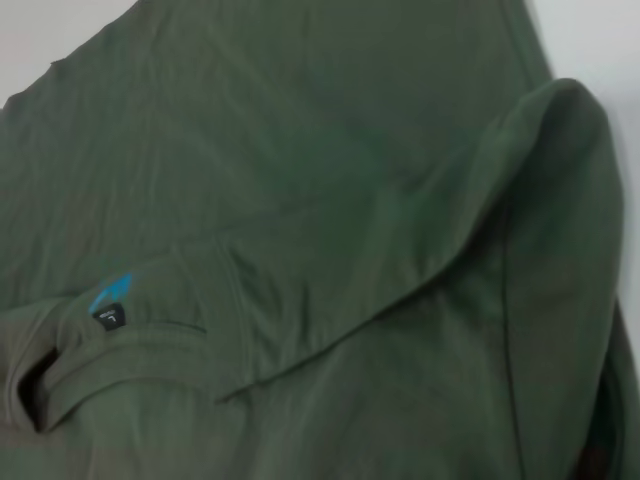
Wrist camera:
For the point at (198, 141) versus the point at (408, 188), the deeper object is the point at (198, 141).
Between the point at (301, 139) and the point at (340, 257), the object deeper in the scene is the point at (301, 139).
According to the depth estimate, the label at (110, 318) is 37.2 cm from the camera.
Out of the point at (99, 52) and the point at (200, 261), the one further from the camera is the point at (99, 52).
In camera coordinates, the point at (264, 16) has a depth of 39.5 cm.
